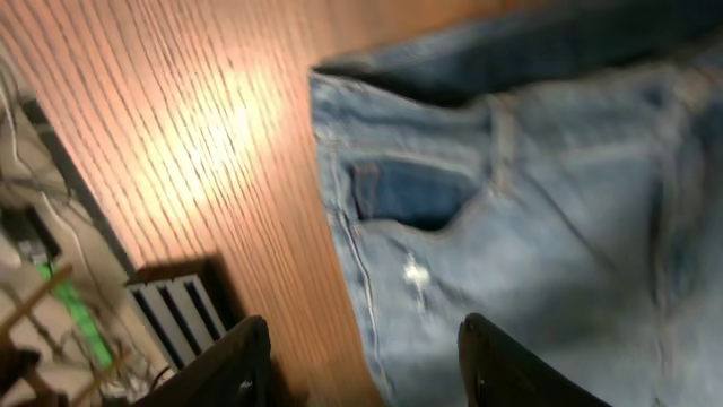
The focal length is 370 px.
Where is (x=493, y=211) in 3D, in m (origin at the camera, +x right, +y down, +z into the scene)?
(0.084, 0.005, 0.238)

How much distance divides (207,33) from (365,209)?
0.14 metres

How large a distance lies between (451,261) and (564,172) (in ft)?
0.30

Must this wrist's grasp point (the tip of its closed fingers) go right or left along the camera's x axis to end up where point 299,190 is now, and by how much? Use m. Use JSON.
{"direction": "left", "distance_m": 0.041}

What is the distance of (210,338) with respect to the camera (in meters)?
0.27

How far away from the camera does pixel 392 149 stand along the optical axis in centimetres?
22.0

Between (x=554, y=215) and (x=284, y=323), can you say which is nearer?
(x=554, y=215)

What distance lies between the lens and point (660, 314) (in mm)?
275

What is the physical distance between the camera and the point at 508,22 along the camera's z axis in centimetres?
19.0

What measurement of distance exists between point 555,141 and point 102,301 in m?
1.64

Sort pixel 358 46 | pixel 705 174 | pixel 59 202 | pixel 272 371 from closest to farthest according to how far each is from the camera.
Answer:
pixel 358 46 → pixel 705 174 → pixel 272 371 → pixel 59 202

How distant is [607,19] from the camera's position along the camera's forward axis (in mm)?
186

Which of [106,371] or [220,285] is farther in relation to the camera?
[106,371]

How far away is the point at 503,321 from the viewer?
0.28m

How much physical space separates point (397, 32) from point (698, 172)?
20.0 cm

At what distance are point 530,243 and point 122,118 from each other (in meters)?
0.27

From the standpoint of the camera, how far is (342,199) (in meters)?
0.24

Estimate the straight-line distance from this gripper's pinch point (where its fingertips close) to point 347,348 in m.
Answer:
0.22

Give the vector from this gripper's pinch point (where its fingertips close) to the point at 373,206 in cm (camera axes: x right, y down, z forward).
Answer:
(0.7, -3.2, 14.2)

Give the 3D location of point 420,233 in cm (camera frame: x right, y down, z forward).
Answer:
(3.8, 1.9, 24.6)

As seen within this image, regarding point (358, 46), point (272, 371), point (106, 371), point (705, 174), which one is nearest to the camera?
point (358, 46)

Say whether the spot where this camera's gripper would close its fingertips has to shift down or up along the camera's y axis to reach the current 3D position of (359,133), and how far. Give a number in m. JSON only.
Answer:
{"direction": "up", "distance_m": 0.075}

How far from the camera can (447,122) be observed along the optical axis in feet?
0.69

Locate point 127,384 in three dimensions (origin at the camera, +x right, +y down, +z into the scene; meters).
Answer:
(-1.010, 0.767, 1.542)

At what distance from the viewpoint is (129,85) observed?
210mm

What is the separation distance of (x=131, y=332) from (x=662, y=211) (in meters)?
1.71

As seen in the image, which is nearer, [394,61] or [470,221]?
[394,61]
